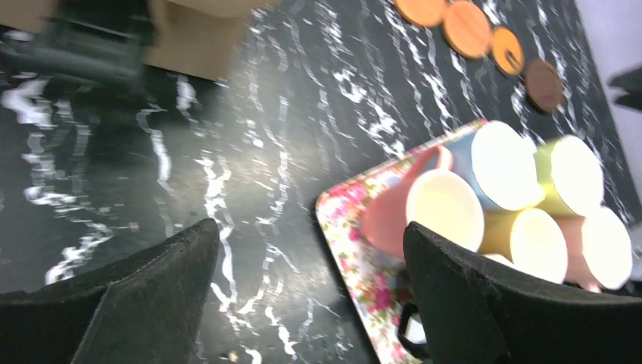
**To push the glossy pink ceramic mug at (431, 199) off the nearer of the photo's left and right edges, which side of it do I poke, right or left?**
left

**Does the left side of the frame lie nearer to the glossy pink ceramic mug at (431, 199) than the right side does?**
no

